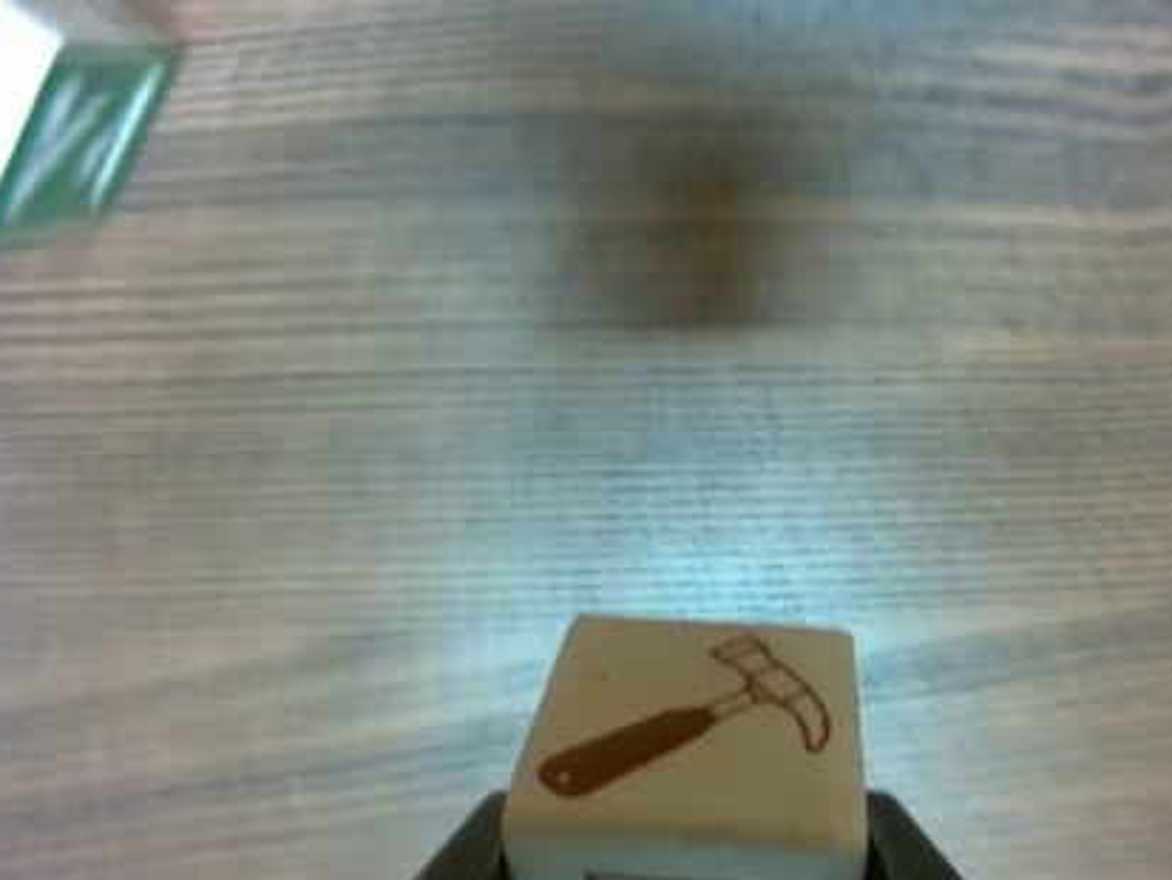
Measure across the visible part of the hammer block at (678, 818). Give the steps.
Real size ~ 3.1 cm
Endpoints: (506, 818), (864, 818)
Size in the image = 864 - 506 = 358 px
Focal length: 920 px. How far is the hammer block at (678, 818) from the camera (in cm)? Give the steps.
Depth = focal length * real size / size in the image = 920 * 3.1 / 358 = 8.0 cm
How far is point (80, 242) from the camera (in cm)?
15.0
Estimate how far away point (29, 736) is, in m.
0.193
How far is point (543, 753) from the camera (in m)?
0.086
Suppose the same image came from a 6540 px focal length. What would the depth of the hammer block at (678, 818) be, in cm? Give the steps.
Depth = focal length * real size / size in the image = 6540 * 3.1 / 358 = 56.6 cm
